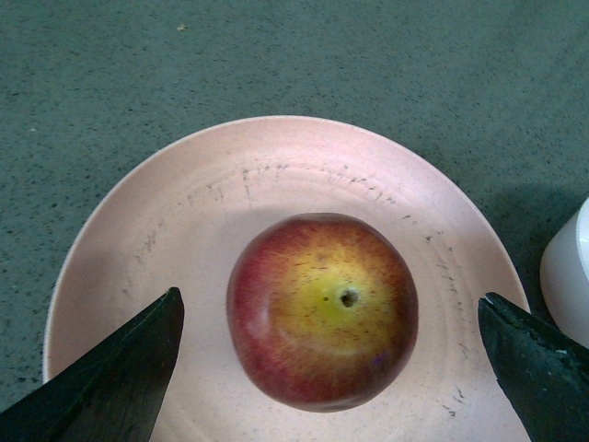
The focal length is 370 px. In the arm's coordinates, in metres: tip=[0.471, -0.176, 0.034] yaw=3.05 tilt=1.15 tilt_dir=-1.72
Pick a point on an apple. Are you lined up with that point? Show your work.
Apple: at (322, 295)
Going straight down, the gripper lands at: (310, 330)
Gap right in the picture: about 0.004 m
Gap up in the picture: about 0.012 m
Picture right, in the arm's axes = (cos(yaw), sin(yaw)) = (cos(3.05), sin(3.05)) = (-0.996, 0.091)
Picture up, in the arm's axes = (-sin(yaw), cos(yaw)) = (-0.091, -0.996)
Move = gap right * picture right + gap up * picture up = 0.004 * (-0.996, 0.091) + 0.012 * (-0.091, -0.996) = (-0.005, -0.012) m
Target = tip + move = (0.471, -0.176) + (-0.005, -0.012) = (0.466, -0.188) m
Distance to move = sqrt((-0.005)^2 + (-0.012)^2) = 0.013 m
Lined up (within 0.02 m)? 0.013 < 0.02, so yes
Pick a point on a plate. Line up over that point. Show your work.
Plate: at (175, 225)
Going straight down, the gripper lands at: (310, 330)
Gap right in the picture: about -0.063 m
Gap up in the picture: about 0.078 m
Picture right, in the arm's axes = (cos(yaw), sin(yaw)) = (cos(3.05), sin(3.05)) = (-0.996, 0.091)
Picture up, in the arm's axes = (-sin(yaw), cos(yaw)) = (-0.091, -0.996)
Move = gap right * picture right + gap up * picture up = -0.063 * (-0.996, 0.091) + 0.078 * (-0.091, -0.996) = (0.056, -0.083) m
Target = tip + move = (0.471, -0.176) + (0.056, -0.083) = (0.527, -0.259) m
Distance to move = sqrt(0.056^2 + (-0.083)^2) = 0.100 m
Lined up already (within 0.02 m)? 0.100 >= 0.02, so no
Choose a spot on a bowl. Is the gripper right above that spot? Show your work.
Bowl: at (565, 258)
Going straight down, the gripper lands at: (310, 330)
Gap right in the picture: about 0.146 m
Gap up in the picture: about 0.060 m
Picture right, in the arm's axes = (cos(yaw), sin(yaw)) = (cos(3.05), sin(3.05)) = (-0.996, 0.091)
Picture up, in the arm's axes = (-sin(yaw), cos(yaw)) = (-0.091, -0.996)
Move = gap right * picture right + gap up * picture up = 0.146 * (-0.996, 0.091) + 0.060 * (-0.091, -0.996) = (-0.151, -0.046) m
Target = tip + move = (0.471, -0.176) + (-0.151, -0.046) = (0.320, -0.222) m
Distance to move = sqrt((-0.151)^2 + (-0.046)^2) = 0.158 m
Lined up (within 0.02 m)? 0.158 >= 0.02, so no
